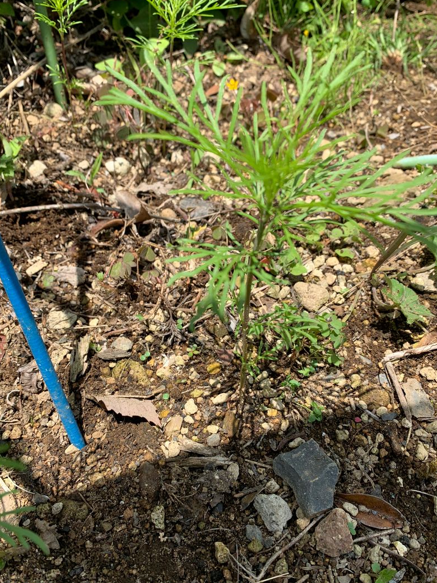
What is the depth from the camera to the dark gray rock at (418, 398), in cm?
32.3
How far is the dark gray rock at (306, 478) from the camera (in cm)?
29.0
